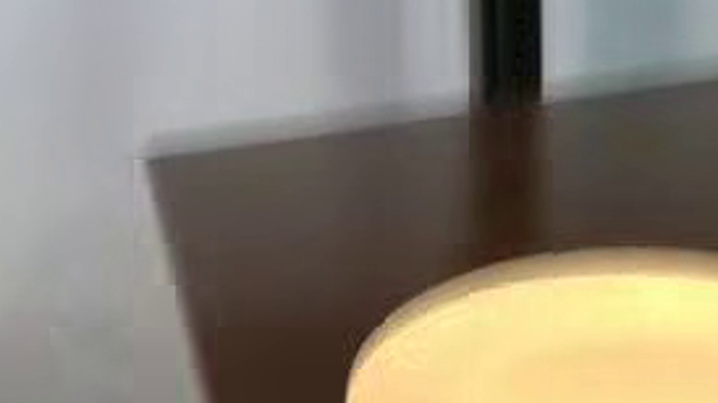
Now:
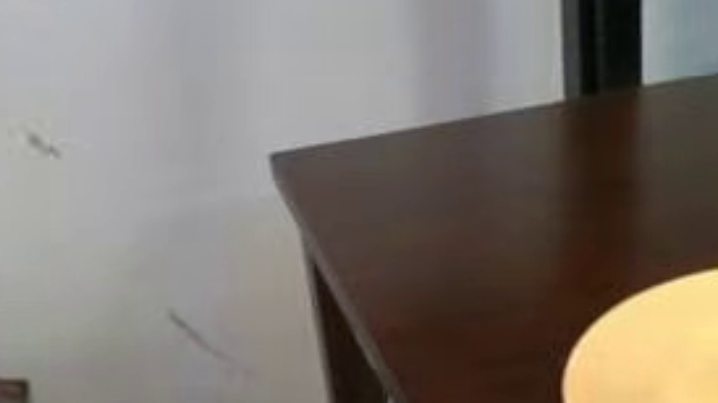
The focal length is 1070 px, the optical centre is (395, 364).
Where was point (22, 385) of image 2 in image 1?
out of view
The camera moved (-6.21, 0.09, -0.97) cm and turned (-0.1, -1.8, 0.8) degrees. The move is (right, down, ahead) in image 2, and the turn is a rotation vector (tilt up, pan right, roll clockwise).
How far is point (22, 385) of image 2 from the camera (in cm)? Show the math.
Match in image 1: out of view, so can't triangulate
Depth by eye ≈ 103.5 cm
